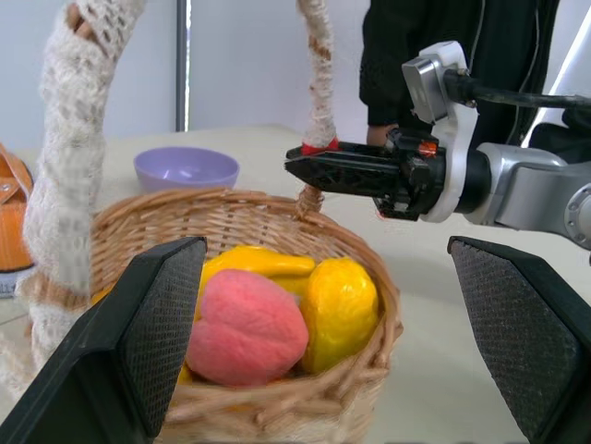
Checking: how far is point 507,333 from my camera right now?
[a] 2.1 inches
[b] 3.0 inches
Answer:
[b] 3.0 inches
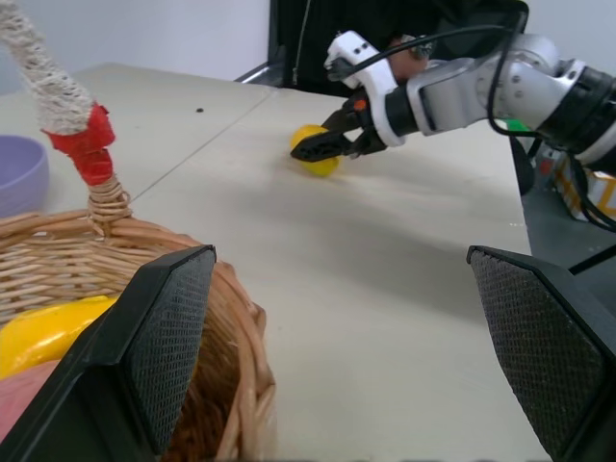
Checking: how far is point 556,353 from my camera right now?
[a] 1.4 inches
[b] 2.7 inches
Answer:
[b] 2.7 inches
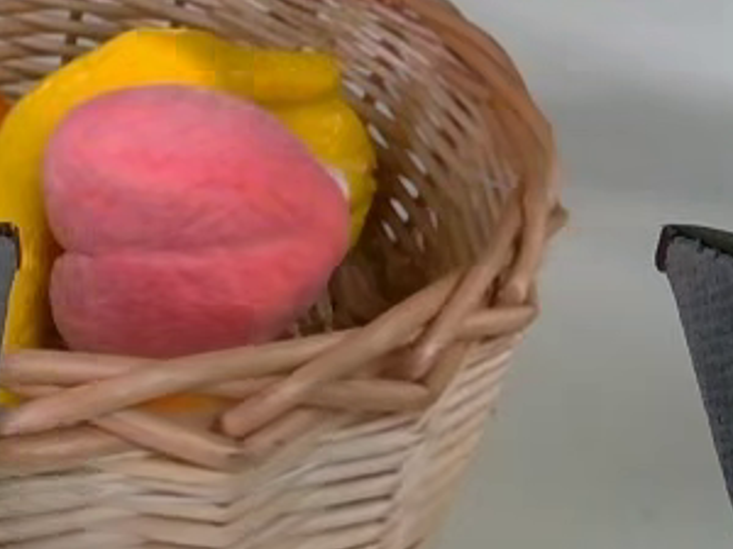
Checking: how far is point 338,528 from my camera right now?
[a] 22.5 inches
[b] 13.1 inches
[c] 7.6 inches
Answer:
[c] 7.6 inches
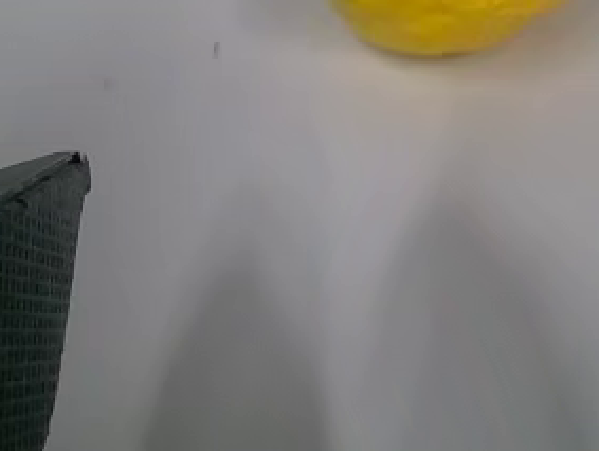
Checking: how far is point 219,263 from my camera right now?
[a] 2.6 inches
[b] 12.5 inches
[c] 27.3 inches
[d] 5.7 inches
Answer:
[d] 5.7 inches
